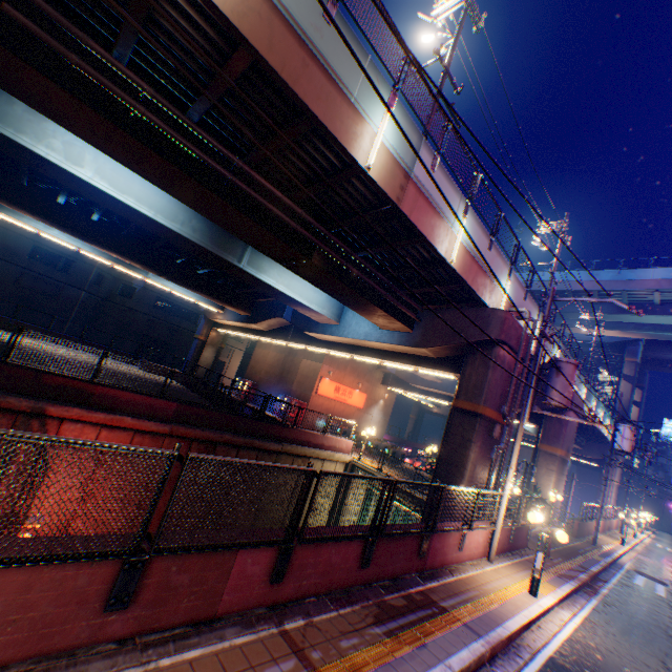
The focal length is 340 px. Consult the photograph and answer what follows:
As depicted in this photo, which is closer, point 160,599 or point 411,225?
point 160,599

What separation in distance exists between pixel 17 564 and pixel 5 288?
43.7 meters

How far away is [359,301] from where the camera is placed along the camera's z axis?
15.2 meters

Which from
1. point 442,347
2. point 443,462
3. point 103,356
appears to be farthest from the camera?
point 442,347

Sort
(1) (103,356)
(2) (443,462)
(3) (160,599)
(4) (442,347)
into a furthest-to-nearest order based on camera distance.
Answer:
(4) (442,347)
(2) (443,462)
(1) (103,356)
(3) (160,599)

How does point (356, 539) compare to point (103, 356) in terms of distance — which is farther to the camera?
point (103, 356)

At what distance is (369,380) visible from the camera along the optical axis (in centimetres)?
3516

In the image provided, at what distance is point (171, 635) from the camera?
418 cm

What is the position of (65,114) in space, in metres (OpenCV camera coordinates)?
(-6.66, -5.44, 8.27)

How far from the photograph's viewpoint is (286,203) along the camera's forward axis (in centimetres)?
1097

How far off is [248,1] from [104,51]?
3605 millimetres

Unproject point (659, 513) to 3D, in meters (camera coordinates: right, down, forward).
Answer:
(59.98, 32.96, 62.22)

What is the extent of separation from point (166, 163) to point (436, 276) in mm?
10305

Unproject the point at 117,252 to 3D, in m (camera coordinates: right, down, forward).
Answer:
(-14.55, -5.55, 22.33)

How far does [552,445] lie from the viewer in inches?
924

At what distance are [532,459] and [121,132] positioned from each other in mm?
29346

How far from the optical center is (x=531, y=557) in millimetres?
13492

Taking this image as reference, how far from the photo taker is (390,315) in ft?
51.5

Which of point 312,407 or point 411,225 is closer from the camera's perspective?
point 411,225

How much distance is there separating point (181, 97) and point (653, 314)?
48.3m

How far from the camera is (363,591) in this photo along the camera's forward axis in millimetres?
6688

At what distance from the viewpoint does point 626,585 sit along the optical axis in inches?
589

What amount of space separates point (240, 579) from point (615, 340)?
200 feet
